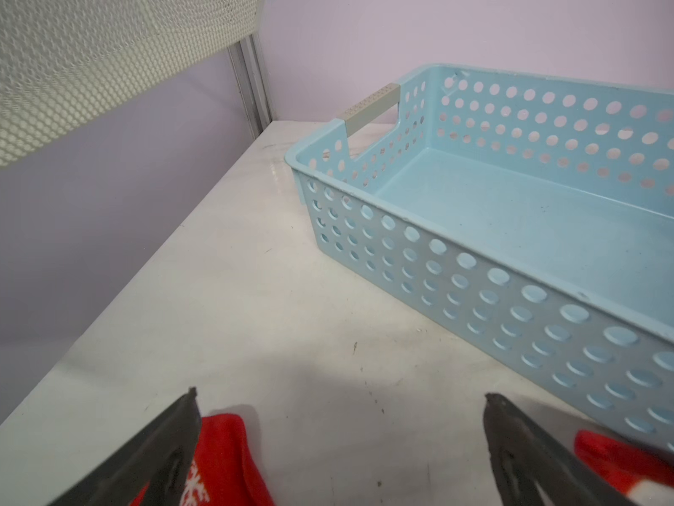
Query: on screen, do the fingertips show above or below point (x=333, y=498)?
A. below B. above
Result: B. above
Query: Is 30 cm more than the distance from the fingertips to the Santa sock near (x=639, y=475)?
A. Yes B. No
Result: A. Yes
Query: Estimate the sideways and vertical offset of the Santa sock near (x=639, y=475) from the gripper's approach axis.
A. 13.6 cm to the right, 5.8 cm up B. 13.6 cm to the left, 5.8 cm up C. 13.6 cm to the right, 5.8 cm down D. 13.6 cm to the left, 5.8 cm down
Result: C. 13.6 cm to the right, 5.8 cm down
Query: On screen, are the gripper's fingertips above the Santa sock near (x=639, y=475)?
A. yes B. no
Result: A. yes
